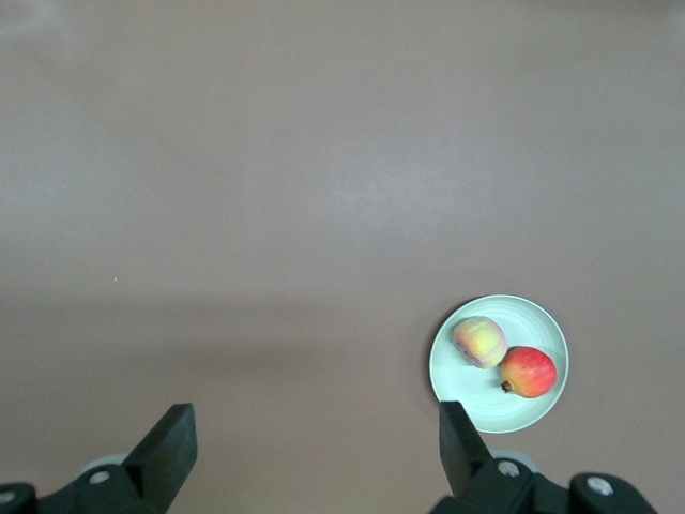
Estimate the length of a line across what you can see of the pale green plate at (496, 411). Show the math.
Physical span ≈ 22.7 cm
Edge pixels: (446, 319), (554, 403)
Span in pixels = sqrt((554 - 446)^2 + (403 - 319)^2) = 137 px
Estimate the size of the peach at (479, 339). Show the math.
Physical span ≈ 7.9 cm
Edge pixels: (461, 321), (500, 360)
Span in pixels = sqrt((500 - 461)^2 + (360 - 321)^2) = 55 px
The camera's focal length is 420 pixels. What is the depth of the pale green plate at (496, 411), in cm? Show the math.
Distance = focal length * physical span / span in pixels = 420 * 22.7 / 137 = 69.6 cm
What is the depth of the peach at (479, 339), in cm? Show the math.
Distance = focal length * physical span / span in pixels = 420 * 7.9 / 55 = 60.3 cm
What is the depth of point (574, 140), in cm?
66.2
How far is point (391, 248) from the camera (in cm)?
66.7
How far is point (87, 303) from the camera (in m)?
0.658
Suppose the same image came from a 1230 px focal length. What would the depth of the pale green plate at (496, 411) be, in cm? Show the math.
Distance = focal length * physical span / span in pixels = 1230 * 22.7 / 137 = 203.8 cm
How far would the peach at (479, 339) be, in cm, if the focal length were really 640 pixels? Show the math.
Distance = focal length * physical span / span in pixels = 640 * 7.9 / 55 = 91.9 cm
